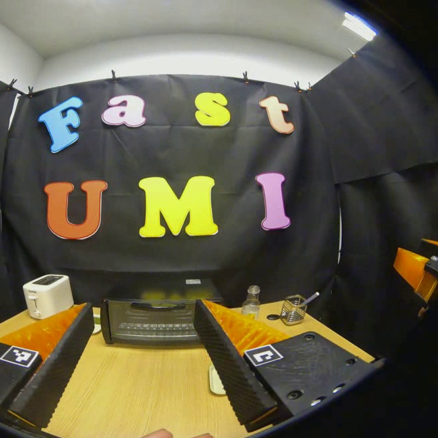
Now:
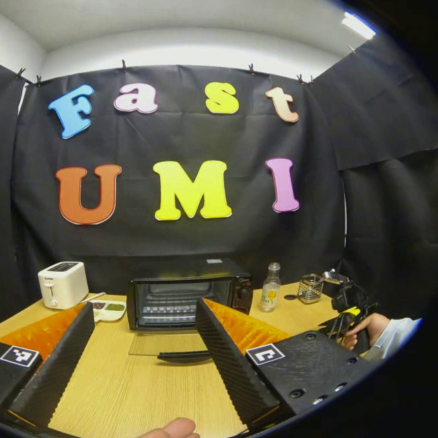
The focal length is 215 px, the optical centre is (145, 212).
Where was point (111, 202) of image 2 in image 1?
[96, 218]
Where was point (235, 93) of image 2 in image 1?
[226, 103]
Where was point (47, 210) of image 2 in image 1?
[36, 224]
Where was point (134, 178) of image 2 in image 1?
[120, 194]
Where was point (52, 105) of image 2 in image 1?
[41, 118]
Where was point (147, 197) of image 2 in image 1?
[131, 213]
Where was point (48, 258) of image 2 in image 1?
[37, 270]
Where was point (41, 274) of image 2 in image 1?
[26, 286]
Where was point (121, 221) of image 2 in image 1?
[106, 236]
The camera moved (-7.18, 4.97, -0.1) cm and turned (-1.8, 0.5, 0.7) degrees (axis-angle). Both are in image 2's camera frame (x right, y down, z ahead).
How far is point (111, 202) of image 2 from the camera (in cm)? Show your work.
In image 1: (96, 218)
Lens distortion: small
Without the rotation = (96, 218) rotated by (1.8, -0.5, -0.7) degrees = (94, 212)
Parallax in x = 94 - 111 = -17 px
Pixels from centre = 94 - 145 = -51 px
Depth = (focal length · move right - pixels from centre · move ahead) / parallax = (215 · (-7.18) - (-51) · (-0.1)) / (-17) = (-1543.7 - 5.1) / (-17) = -1548.8 / (-17) = 91.1 cm
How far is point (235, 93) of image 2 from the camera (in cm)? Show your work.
In image 1: (226, 103)
Lens distortion: too large to triangulate
Depth by eye ≈ 91.6 cm
